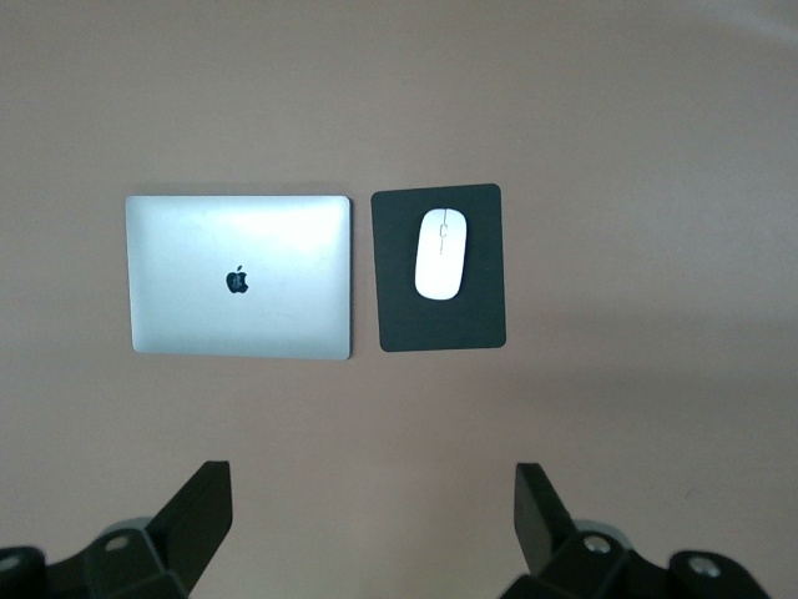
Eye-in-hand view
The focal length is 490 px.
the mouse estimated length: 11.3 centimetres
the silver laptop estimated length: 30.2 centimetres
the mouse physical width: 5.7 centimetres
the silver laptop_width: 21.0 centimetres
